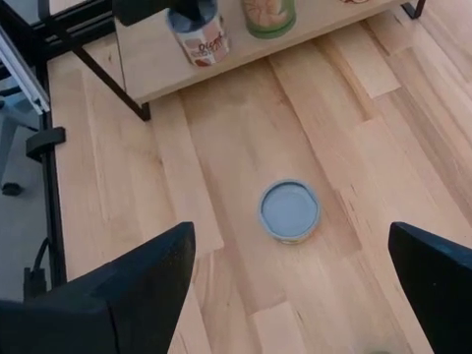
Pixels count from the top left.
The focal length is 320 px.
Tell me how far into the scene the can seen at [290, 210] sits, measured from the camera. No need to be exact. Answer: 0.33 m.
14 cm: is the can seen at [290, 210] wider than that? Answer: No.
